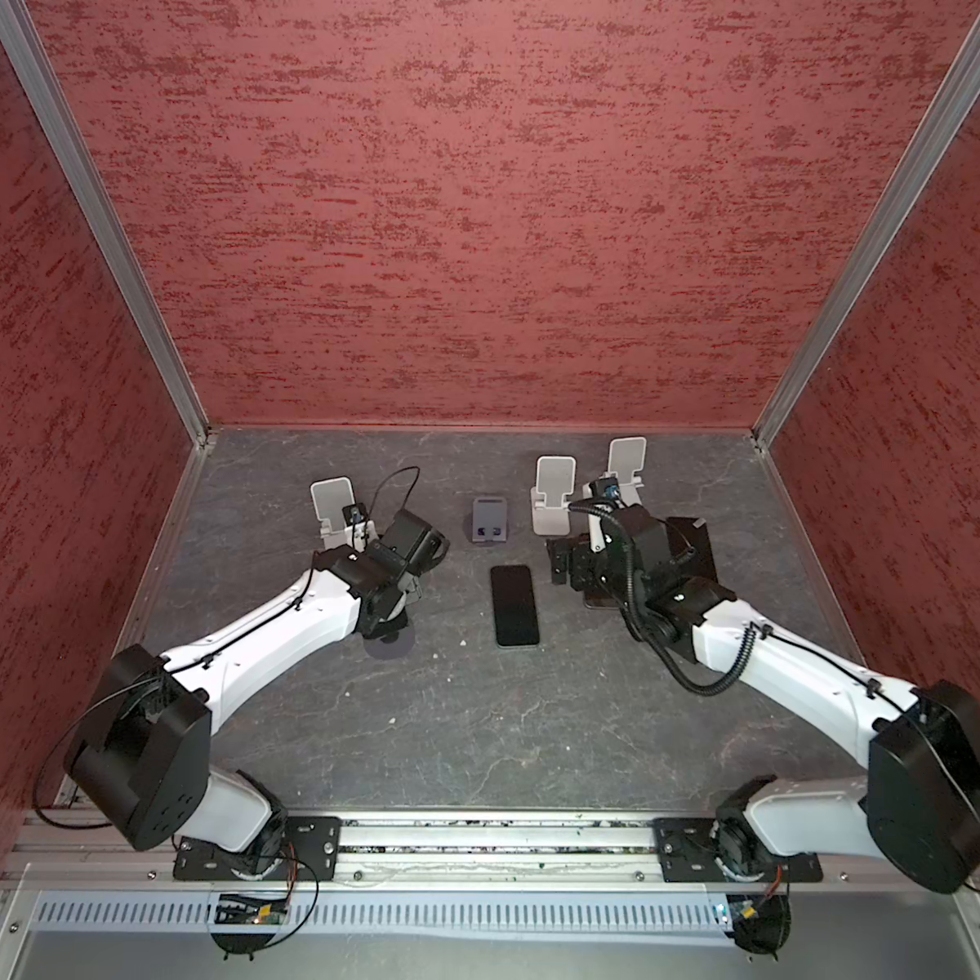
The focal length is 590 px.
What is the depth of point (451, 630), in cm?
95.4
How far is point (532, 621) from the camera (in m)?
0.971
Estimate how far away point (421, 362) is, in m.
1.126
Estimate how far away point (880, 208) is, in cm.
89.6
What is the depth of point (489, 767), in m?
0.825
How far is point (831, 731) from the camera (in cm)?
48.8
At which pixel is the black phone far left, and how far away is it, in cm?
(519, 625), 95.1 cm
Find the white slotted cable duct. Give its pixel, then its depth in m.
(447, 923), 0.716 m
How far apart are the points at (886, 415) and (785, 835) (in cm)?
66.2
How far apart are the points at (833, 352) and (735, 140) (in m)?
0.441
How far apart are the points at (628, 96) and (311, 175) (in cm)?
45.0
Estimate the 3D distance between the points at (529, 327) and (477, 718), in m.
0.662
